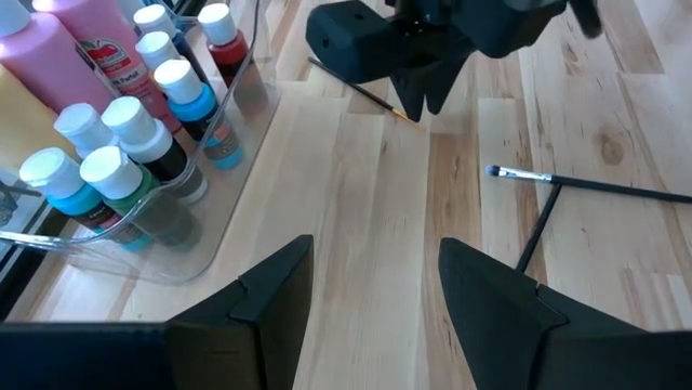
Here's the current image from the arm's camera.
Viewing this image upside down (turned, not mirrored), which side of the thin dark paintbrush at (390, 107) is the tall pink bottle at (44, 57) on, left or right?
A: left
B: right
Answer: B
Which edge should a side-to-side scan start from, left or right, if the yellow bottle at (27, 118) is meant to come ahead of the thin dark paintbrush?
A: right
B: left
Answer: B
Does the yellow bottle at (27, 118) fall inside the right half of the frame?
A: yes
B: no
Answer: B
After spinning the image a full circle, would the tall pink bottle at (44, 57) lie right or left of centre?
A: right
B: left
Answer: B
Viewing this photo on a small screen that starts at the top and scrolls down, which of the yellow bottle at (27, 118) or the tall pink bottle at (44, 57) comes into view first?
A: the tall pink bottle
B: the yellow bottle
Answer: A
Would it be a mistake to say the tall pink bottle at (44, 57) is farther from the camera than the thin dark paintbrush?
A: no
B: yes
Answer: B
